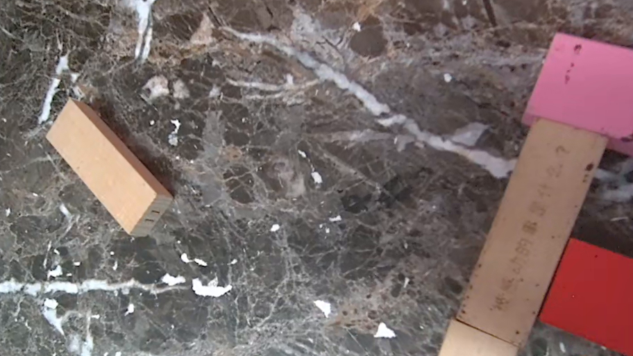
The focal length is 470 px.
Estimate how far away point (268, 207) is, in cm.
22.0
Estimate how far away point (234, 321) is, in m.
0.223
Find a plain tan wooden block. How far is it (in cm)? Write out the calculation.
Position in the image: (80, 137)
Opposite edges: (59, 115), (156, 221)
Apparent size = sqrt((156 - 59)**2 + (221 - 115)**2) = 144 px
Physical size ~ 7.7 cm
Distance = focal length * physical size / apparent size = 470 * 7.7 / 144 = 25.1 cm
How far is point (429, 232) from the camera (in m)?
0.195
